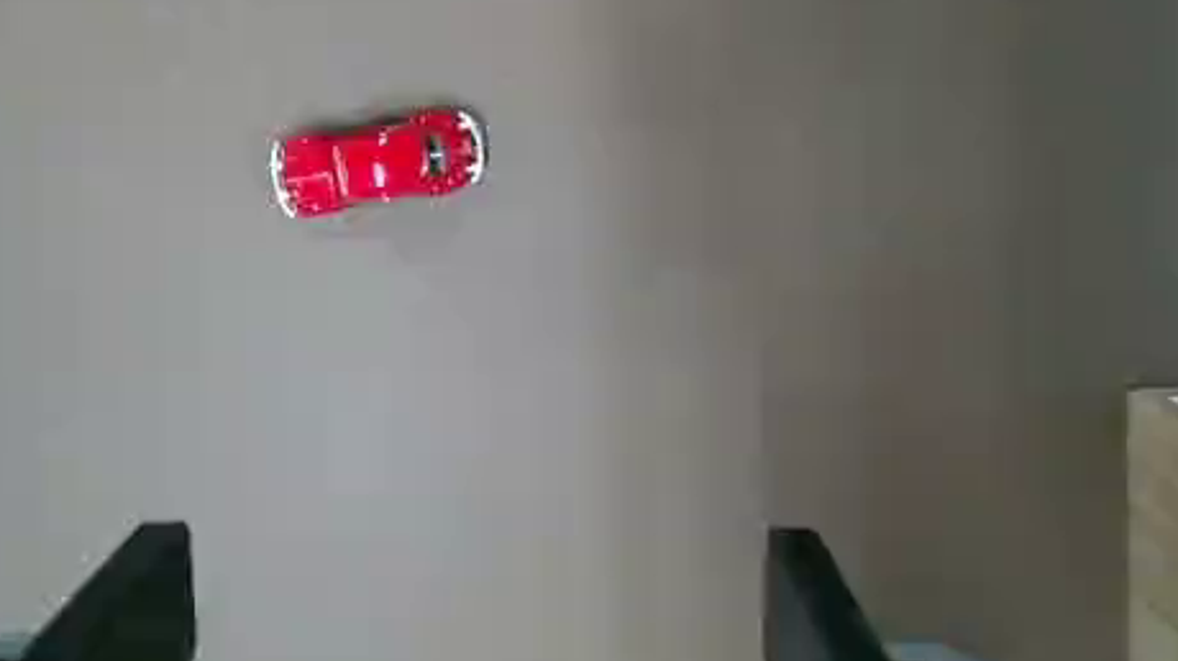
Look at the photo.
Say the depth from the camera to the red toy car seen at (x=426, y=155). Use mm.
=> 533 millimeters
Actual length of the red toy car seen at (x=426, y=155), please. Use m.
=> 0.118 meters
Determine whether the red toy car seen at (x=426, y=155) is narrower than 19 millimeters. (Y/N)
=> N
